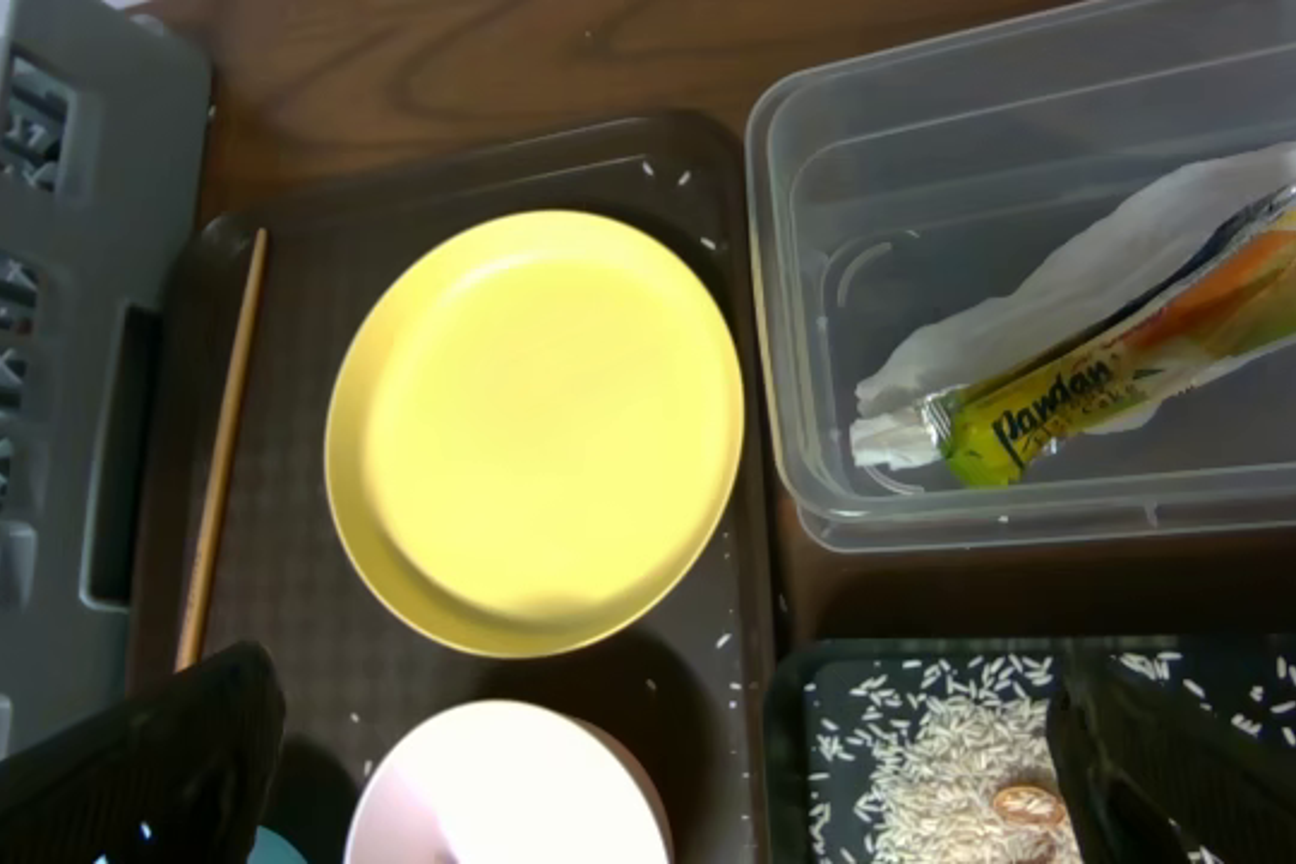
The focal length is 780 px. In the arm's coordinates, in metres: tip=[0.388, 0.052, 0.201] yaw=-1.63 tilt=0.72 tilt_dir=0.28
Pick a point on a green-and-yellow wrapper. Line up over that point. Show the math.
Green-and-yellow wrapper: at (1290, 272)
Where the gripper would land: (817, 653)
Offset right in the picture ≈ 0.147 m
Offset up in the picture ≈ 0.111 m
Picture right, in the arm's axes = (cos(yaw), sin(yaw)) = (cos(-1.63), sin(-1.63)) = (-0.059, -0.998)
Picture up, in the arm's axes = (-sin(yaw), cos(yaw)) = (0.998, -0.059)
Move = offset right × picture right + offset up × picture up = 0.147 × (-0.059, -0.998) + 0.111 × (0.998, -0.059) = (0.102, -0.153) m
Goal = tip + move = (0.388, 0.052) + (0.102, -0.153) = (0.490, -0.101) m
Distance to move = √(0.102² + (-0.153)²) = 0.184 m
Lined up to begin with (within 0.02 m)? 0.184 ≥ 0.02, so no
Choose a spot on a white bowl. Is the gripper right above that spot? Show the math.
White bowl: at (505, 788)
Where the gripper would land: (817, 653)
Offset right in the picture ≈ -0.123 m
Offset up in the picture ≈ -0.053 m
Picture right, in the arm's axes = (cos(yaw), sin(yaw)) = (cos(-1.63), sin(-1.63)) = (-0.059, -0.998)
Picture up, in the arm's axes = (-sin(yaw), cos(yaw)) = (0.998, -0.059)
Move = offset right × picture right + offset up × picture up = -0.123 × (-0.059, -0.998) + (-0.053) × (0.998, -0.059) = (-0.046, 0.126) m
Goal = tip + move = (0.388, 0.052) + (-0.046, 0.126) = (0.342, 0.178) m
Distance to move = √((-0.046)² + 0.126²) = 0.134 m
Lined up (within 0.02 m)? 0.134 ≥ 0.02, so no
